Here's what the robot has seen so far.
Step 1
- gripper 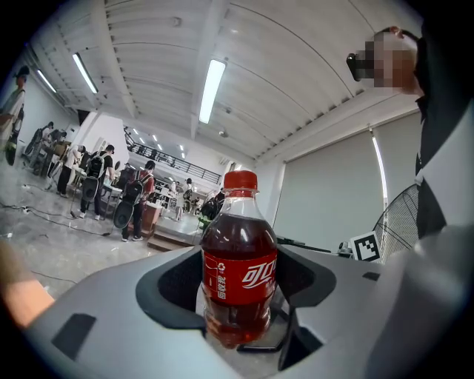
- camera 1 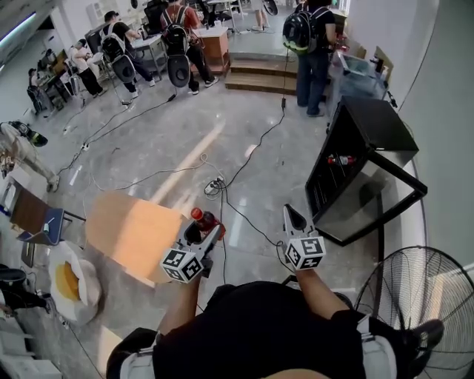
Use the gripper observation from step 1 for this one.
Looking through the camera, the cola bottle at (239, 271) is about 7 centimeters away.
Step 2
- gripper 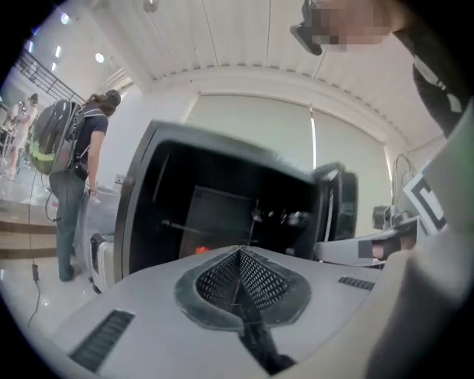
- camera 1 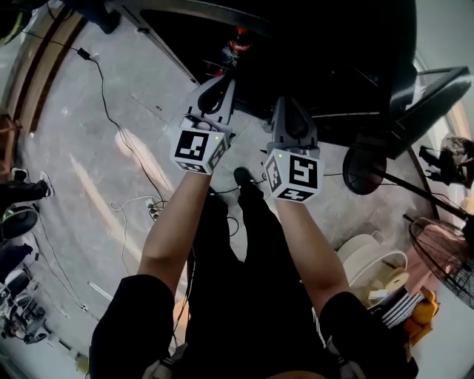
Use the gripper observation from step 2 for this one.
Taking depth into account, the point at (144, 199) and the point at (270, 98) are 184 centimeters apart.
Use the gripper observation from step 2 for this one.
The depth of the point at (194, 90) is 130 centimeters.
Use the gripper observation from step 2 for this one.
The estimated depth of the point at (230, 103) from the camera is 133 centimeters.
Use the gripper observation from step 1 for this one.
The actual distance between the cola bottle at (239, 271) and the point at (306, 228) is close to 176 centimeters.
